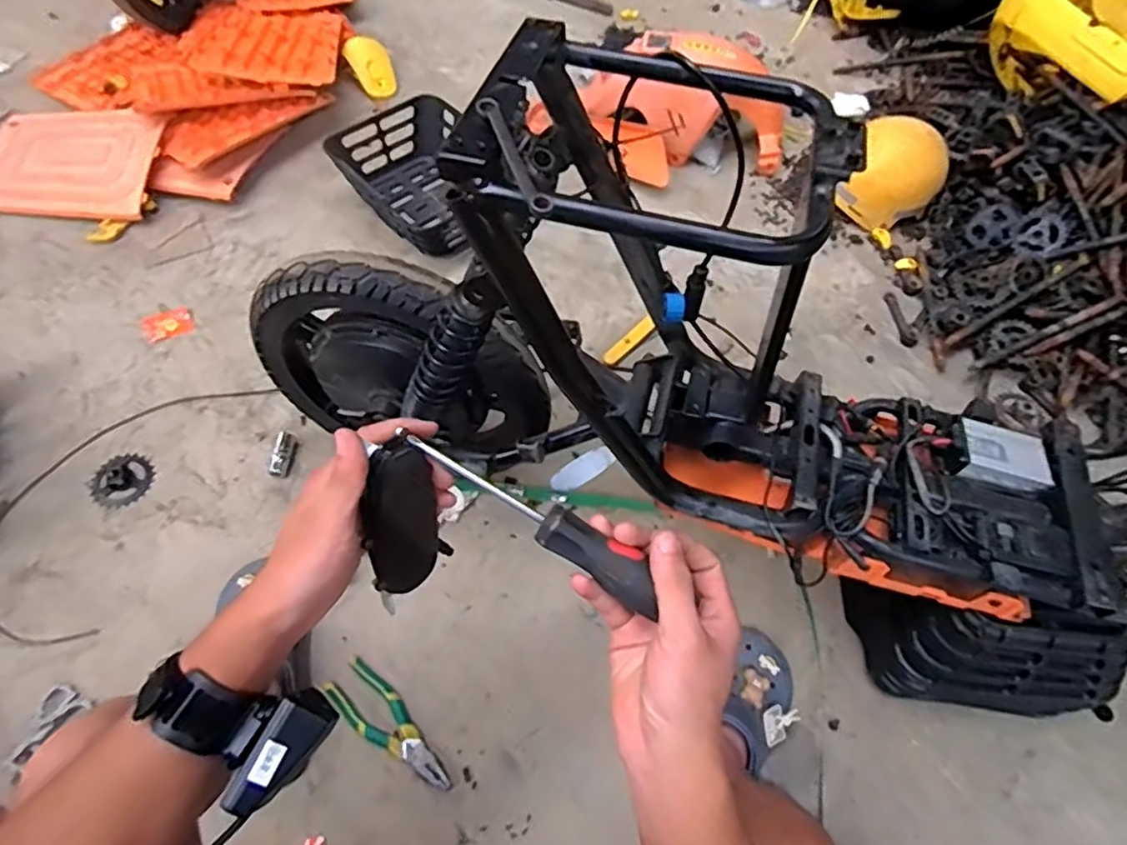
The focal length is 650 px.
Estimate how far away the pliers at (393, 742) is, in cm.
81.9
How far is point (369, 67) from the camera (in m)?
1.458
